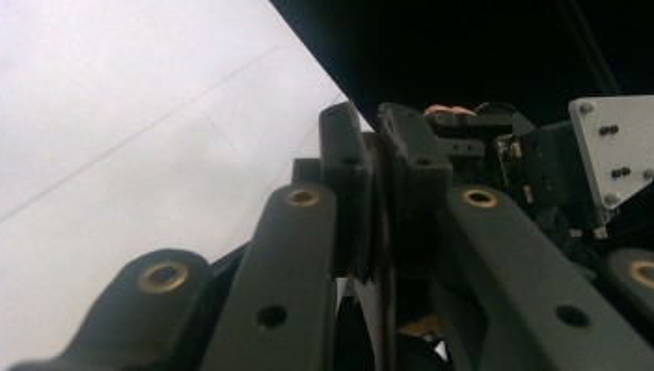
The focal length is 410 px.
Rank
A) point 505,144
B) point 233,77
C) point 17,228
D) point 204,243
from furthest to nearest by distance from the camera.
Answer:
point 233,77 > point 204,243 > point 505,144 > point 17,228

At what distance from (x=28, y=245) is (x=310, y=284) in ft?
0.617

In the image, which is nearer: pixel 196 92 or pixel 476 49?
pixel 196 92

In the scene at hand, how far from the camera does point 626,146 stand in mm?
199

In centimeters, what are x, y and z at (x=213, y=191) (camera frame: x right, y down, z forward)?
(-8.1, 0.4, 29.1)

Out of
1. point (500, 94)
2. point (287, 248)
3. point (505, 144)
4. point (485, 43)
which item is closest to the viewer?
point (287, 248)

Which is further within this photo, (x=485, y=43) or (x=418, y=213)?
(x=485, y=43)

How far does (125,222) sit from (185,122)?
0.319 ft

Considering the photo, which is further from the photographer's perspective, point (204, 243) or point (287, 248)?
point (204, 243)

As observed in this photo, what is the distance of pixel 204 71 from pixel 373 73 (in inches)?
34.16

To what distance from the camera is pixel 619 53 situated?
102.8cm

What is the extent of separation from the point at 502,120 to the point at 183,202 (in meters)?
0.209

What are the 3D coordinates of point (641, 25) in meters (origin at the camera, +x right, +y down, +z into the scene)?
(0.800, -0.408, 0.984)

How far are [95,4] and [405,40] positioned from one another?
913 millimetres

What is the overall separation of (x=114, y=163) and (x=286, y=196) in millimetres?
198

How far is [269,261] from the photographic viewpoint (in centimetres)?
6.6

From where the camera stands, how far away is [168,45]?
0.323 meters

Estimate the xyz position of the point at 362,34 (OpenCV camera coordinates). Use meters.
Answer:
(0.096, -0.408, 1.080)

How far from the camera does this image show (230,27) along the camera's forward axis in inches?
15.92

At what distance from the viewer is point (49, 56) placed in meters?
0.241

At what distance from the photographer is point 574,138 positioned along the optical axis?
0.677 ft

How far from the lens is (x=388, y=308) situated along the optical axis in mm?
93

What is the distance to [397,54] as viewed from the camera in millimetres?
1105
